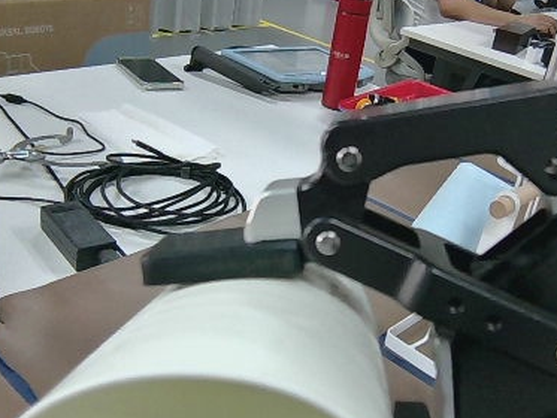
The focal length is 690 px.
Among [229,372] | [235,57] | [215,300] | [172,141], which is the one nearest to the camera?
[229,372]

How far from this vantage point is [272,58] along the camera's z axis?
1510 millimetres

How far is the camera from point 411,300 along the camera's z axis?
14.7 cm

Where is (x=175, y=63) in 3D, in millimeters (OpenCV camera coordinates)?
(-216, -307, 1482)

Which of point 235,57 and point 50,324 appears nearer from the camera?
point 50,324

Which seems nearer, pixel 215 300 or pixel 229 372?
pixel 229 372

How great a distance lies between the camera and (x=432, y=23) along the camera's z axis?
2.60 meters

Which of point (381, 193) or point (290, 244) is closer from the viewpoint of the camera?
point (290, 244)

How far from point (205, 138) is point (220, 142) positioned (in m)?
0.03

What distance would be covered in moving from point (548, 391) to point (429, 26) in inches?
92.18

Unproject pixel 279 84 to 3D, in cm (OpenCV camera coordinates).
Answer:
(0.3, -24.9, 138.5)

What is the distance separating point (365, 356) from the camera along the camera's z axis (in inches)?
5.73

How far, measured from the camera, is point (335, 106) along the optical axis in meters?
1.35

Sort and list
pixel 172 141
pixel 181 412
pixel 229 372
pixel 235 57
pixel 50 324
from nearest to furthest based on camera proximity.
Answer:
pixel 229 372, pixel 181 412, pixel 50 324, pixel 172 141, pixel 235 57

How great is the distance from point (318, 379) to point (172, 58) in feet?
4.77

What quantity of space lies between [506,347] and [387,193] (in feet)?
2.44

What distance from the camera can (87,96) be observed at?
1.23 m

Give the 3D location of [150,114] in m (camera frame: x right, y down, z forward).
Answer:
(-0.216, -0.161, 1.195)

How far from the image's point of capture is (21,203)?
88.2 cm

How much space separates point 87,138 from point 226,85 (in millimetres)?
393

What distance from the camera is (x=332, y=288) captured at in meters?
0.17

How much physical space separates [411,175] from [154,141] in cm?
40.6

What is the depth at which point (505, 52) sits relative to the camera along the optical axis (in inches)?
80.50
